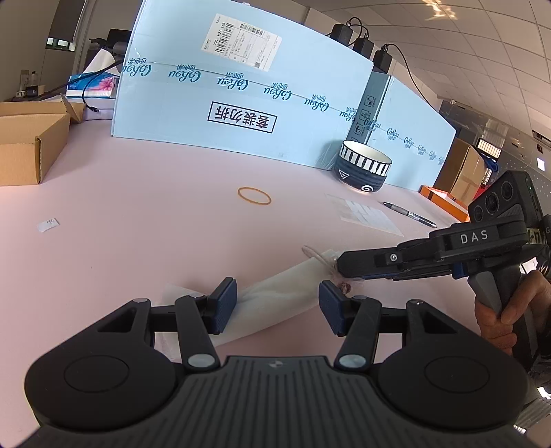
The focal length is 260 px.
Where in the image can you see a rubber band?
[253,196]

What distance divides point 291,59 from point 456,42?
372.0cm

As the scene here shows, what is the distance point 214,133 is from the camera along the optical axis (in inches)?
17.37

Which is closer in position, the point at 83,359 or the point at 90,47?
the point at 83,359

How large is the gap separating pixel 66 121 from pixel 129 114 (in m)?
0.120

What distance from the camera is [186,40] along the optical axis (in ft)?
1.070

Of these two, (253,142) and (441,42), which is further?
(441,42)

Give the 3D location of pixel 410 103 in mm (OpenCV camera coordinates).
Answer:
(358, -321, 567)

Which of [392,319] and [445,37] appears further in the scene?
[445,37]

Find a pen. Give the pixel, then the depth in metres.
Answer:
[409,214], 0.475 metres

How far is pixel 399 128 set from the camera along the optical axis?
1.958ft

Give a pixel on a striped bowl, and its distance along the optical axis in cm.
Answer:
(363, 166), 46.3 cm

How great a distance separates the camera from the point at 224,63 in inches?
14.75

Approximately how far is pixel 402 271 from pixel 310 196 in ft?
0.774

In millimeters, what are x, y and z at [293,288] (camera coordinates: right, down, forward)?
(12, 43, 169)

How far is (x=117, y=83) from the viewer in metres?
0.469

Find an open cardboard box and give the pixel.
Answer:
(23, 148)

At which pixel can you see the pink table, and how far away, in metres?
(137, 224), 0.197 metres

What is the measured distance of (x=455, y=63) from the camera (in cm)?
281.9

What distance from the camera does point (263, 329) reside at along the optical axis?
0.489ft

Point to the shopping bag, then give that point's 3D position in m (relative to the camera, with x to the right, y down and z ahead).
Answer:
[282, 286], at (0.004, 0.041, 0.170)

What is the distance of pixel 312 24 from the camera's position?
3.404 metres

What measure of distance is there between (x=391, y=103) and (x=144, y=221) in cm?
60.0
